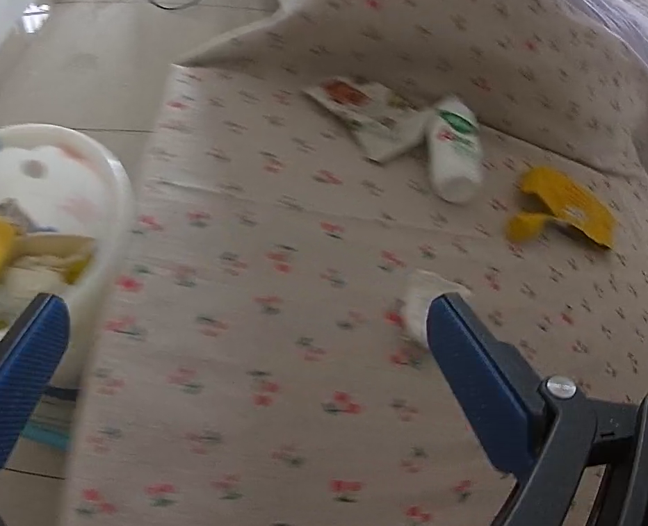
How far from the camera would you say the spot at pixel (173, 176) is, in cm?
26.1 centimeters
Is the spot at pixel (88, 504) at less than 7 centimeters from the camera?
no
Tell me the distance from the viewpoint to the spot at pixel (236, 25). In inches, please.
40.3 inches
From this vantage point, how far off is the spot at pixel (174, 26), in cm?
94.9 centimeters
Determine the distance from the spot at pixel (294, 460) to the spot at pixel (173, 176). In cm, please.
18.8 centimeters
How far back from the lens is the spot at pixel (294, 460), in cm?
19.4 centimeters
